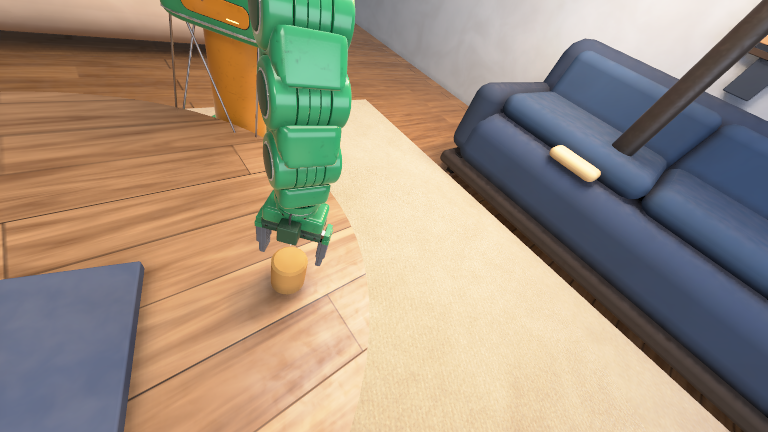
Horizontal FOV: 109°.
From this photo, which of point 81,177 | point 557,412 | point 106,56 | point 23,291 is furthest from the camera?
point 106,56

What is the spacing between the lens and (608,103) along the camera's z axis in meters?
1.73

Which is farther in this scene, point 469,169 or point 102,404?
point 469,169

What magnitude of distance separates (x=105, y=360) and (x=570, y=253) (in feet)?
6.00

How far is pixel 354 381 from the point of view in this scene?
0.51 m

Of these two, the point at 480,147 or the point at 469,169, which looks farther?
the point at 469,169

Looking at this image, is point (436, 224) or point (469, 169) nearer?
point (436, 224)

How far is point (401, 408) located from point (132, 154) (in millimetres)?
1062

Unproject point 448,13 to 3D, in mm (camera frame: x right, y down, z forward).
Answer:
(682, -2142, 2905)

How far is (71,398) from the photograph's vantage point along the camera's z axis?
0.37m

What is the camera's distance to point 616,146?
143.9 centimetres

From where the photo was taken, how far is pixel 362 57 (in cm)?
307.5

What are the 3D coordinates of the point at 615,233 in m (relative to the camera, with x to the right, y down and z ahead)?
(1.117, 0.084, 1.325)

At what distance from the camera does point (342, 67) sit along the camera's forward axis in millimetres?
296

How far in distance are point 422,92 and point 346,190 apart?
1.92 m

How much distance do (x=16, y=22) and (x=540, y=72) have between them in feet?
11.15

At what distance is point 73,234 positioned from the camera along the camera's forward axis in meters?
0.53

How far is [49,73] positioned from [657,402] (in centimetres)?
335.3

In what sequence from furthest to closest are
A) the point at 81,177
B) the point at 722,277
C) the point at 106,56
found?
1. the point at 106,56
2. the point at 722,277
3. the point at 81,177

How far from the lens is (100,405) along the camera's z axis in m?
0.37

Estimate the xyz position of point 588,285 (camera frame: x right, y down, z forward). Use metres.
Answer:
(1.086, 0.369, 1.459)

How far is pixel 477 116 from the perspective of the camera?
167.2cm

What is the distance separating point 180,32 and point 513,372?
8.581 ft
